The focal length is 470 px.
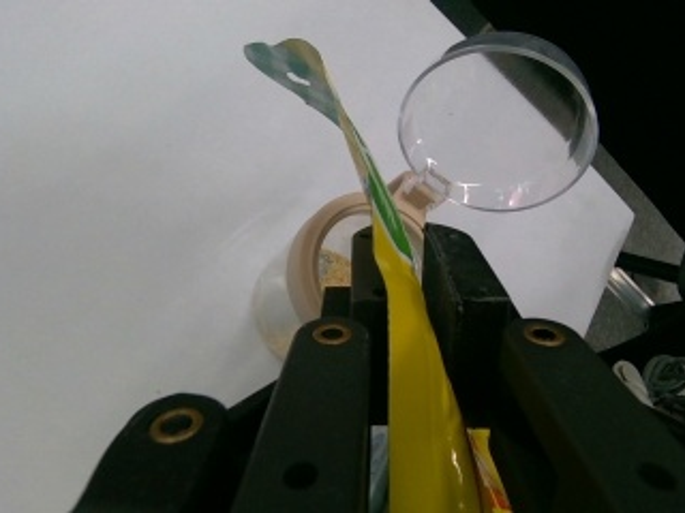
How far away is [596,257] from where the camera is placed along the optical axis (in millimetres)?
406

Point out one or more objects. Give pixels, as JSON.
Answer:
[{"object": "beige container", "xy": [322, 257]}, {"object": "clear lid", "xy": [495, 120]}]

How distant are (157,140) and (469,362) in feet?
0.856

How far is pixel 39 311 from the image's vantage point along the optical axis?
9.41 inches

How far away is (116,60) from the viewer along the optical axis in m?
0.289

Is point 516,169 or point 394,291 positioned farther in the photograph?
point 516,169

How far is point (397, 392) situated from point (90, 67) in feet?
0.963

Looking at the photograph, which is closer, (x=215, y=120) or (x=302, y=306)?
(x=302, y=306)

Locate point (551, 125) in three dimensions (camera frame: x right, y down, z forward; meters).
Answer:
(0.084, -0.053, 0.183)

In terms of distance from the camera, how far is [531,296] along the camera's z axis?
366 millimetres

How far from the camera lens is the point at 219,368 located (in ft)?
0.867

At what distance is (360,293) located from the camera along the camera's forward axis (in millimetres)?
90

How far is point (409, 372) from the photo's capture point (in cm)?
7.8

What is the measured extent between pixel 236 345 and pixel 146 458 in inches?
8.67

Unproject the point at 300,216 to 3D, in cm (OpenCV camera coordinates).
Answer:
(-2.7, -2.6, 30.8)

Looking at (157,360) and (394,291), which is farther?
(157,360)

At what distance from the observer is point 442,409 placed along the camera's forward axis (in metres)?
0.074

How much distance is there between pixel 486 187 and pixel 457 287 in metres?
0.141
